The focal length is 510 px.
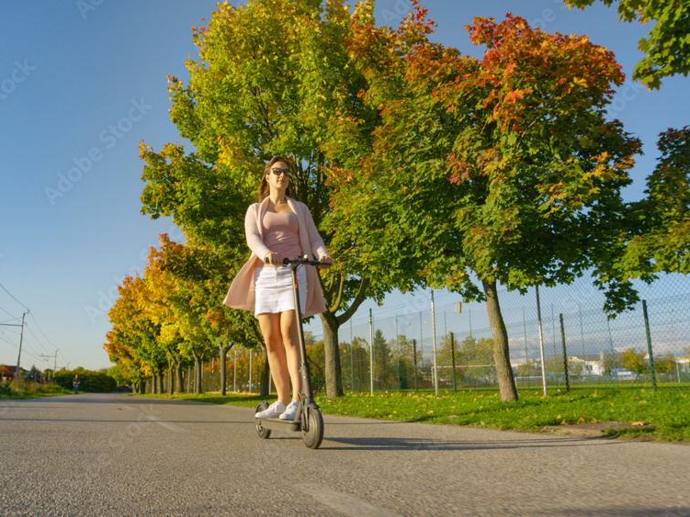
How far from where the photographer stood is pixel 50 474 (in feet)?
9.73

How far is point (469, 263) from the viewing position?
9.77 m

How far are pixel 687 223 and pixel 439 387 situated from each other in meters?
11.6

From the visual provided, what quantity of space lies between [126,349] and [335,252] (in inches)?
2041

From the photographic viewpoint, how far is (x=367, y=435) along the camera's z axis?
509 cm

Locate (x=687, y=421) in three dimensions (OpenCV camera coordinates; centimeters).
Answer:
(351, 167, 525)

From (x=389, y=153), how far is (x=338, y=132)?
2092 millimetres

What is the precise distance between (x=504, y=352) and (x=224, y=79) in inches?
443

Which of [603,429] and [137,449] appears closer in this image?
[137,449]

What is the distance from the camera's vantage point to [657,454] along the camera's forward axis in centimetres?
364

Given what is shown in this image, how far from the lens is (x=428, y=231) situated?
10213mm

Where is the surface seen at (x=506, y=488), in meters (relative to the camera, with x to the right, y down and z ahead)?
(0.81, 1.15, 2.55)

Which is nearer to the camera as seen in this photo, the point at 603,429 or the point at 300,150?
the point at 603,429

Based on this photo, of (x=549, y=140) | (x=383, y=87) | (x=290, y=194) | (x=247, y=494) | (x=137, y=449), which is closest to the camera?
(x=247, y=494)

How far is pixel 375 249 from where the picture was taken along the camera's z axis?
1154 cm

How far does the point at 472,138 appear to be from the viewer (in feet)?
31.7

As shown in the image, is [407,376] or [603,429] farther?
[407,376]

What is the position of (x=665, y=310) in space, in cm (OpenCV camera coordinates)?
(663, 108, 1058)

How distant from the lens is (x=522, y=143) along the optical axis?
9.23 metres

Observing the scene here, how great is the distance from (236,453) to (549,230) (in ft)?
26.0

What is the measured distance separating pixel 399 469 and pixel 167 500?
137 cm

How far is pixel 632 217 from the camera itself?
31.5ft

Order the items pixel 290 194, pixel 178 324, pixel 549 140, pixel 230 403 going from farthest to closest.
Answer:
pixel 178 324 > pixel 230 403 > pixel 549 140 > pixel 290 194
